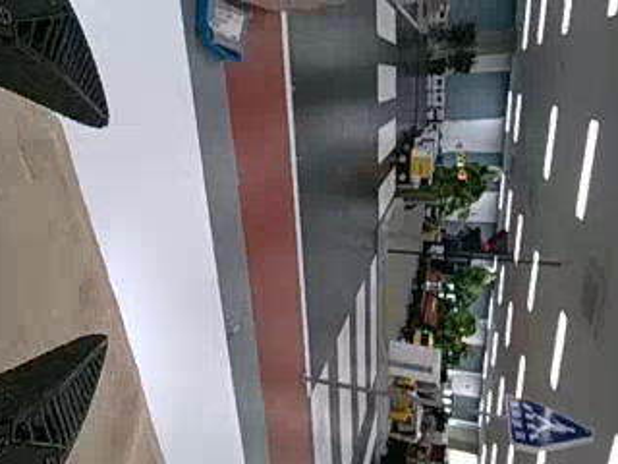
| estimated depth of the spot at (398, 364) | 294.9 in |
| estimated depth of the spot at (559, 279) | 260.1 in |
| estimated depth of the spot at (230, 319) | 89.1 in |
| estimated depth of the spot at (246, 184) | 93.6 in |
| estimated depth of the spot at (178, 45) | 18.1 in |
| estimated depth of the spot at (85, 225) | 13.2 in |
